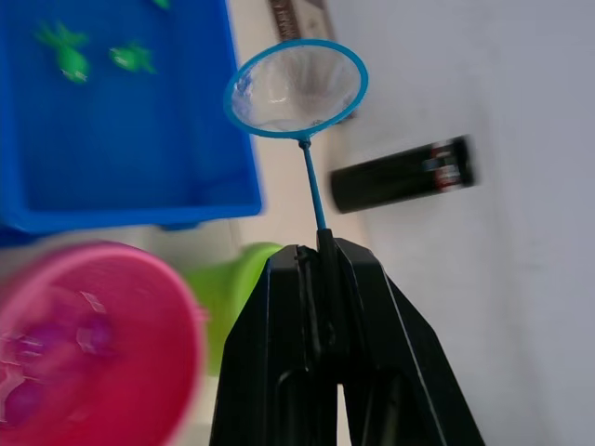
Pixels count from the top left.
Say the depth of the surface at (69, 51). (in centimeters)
It's roughly 25.8 cm from the lens.

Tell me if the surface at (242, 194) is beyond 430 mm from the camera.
No.

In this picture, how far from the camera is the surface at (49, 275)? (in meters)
It's roughly 0.162 m from the lens.

